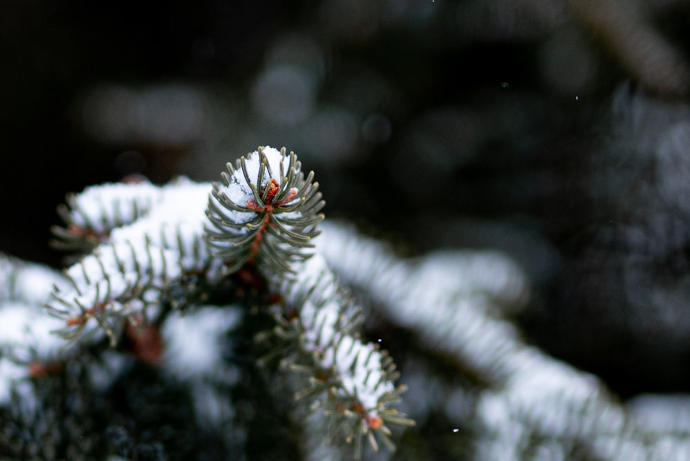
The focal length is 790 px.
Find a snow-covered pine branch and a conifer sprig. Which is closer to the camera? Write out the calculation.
Snow-covered pine branch: pixel (138, 260), depth ≈ 27.1 cm
Conifer sprig: pixel (264, 211), depth ≈ 24.6 cm
Depths: 24.6 < 27.1
Answer: conifer sprig
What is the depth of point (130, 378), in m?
0.298
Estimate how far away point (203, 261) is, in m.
0.283
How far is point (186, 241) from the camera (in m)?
0.282
